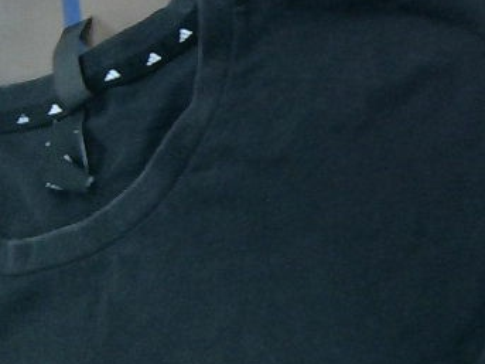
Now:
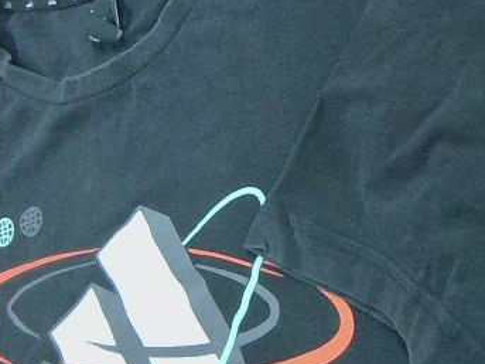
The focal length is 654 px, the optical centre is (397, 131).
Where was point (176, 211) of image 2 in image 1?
out of view
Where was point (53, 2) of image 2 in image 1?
out of view
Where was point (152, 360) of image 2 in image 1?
out of view
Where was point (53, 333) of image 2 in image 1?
out of view
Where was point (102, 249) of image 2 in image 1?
out of view
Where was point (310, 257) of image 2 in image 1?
out of view
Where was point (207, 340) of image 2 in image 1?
out of view
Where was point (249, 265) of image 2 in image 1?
out of view
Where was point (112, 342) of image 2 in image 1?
out of view
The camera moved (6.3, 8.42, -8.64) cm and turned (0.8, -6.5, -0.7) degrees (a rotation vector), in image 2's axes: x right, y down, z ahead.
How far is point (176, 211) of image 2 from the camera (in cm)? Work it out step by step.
Same point in image 1: out of view, so can't triangulate
Depth by eye ~ 35.5 cm
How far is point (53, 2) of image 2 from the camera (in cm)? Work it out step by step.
Same point in image 1: out of view, so can't triangulate
Depth by eye ~ 43.1 cm
